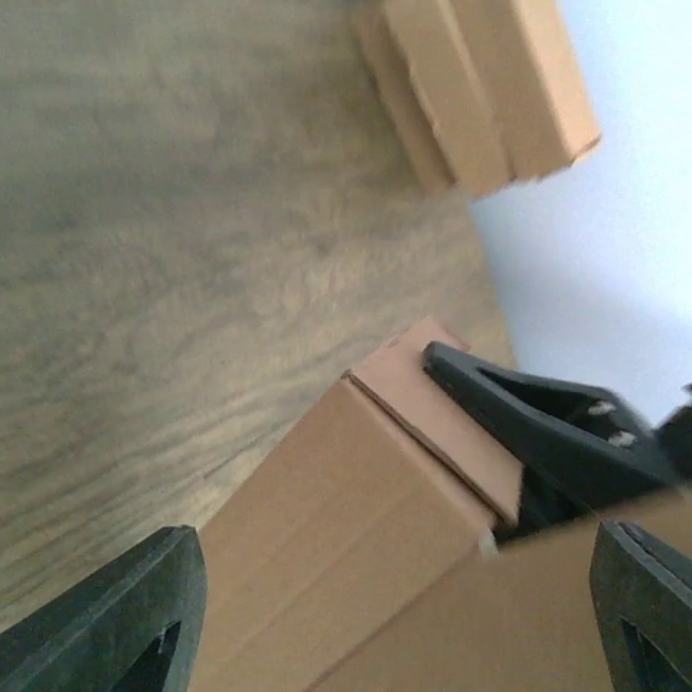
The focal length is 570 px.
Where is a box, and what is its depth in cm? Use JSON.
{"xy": [480, 85], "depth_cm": 47.0}
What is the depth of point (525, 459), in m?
0.15
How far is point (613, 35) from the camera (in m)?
0.55
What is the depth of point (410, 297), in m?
0.52
